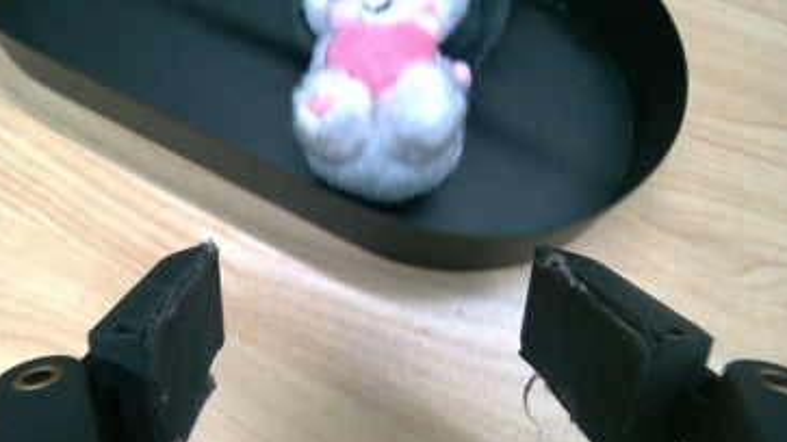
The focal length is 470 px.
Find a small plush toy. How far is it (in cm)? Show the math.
Pixel: (378, 98)
Edges: (293, 101), (465, 101)
Apparent size = 465 - 293 = 172 px
Real size ≈ 5.1 cm
Distance from the camera = focal length * real size / apparent size = 470 * 5.1 / 172 = 13.9 cm
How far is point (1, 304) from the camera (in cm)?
16.0
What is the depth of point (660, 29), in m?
0.172
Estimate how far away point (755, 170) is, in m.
0.182
